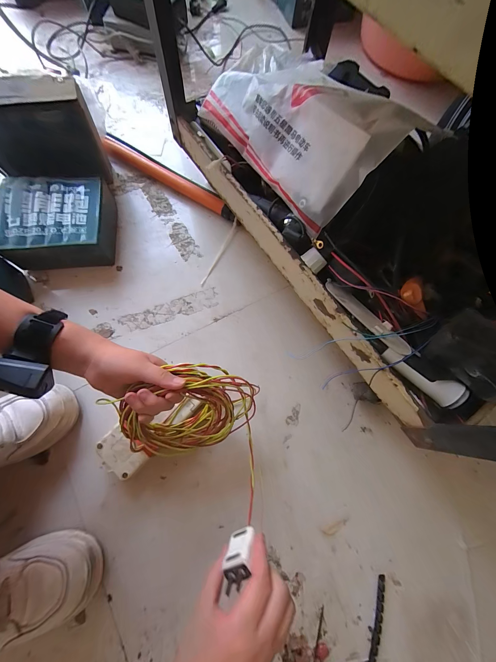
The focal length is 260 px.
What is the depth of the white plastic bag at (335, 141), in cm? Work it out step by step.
Edges: (252, 47), (368, 175)
Real size ≈ 24.7 cm
Apparent size = √((368 - 252)² + (175 - 47)²) = 173 px
Distance from the camera = focal length × real size / apparent size = 260 × 24.7 / 173 = 37.1 cm
